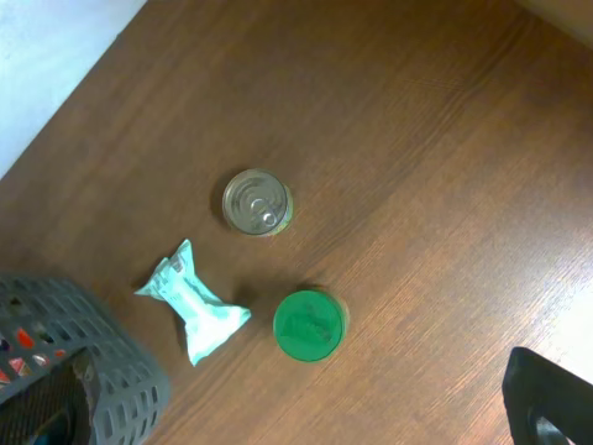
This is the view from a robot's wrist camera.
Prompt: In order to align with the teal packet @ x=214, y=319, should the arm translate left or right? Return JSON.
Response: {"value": "left"}

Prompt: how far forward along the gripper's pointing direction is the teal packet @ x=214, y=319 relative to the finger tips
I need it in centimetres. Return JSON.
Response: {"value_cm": 27.9}

